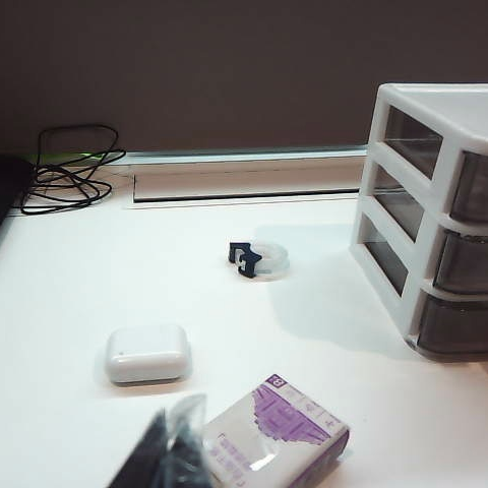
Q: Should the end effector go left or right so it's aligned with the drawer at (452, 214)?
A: With respect to the fingers, the drawer at (452, 214) is located on the right.
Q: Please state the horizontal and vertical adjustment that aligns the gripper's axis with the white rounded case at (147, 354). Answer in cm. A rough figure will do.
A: Aligning the claw with the white rounded case at (147, 354) in the end effector's frame takes 4 centimeters left and 13 centimeters down.
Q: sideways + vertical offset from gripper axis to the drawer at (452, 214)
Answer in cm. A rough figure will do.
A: Aligning the claw with the drawer at (452, 214) in the gripper's frame takes 15 centimeters right and 4 centimeters down.
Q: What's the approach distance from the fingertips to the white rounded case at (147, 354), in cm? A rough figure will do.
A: The axial distance from the jaws to the white rounded case at (147, 354) is 16 centimeters.
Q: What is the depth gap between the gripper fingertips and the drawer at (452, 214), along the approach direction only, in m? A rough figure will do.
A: Ignoring sideways offset, the drawer at (452, 214) is ahead of the fingertips along the gripper's axis by 0.19 meters.
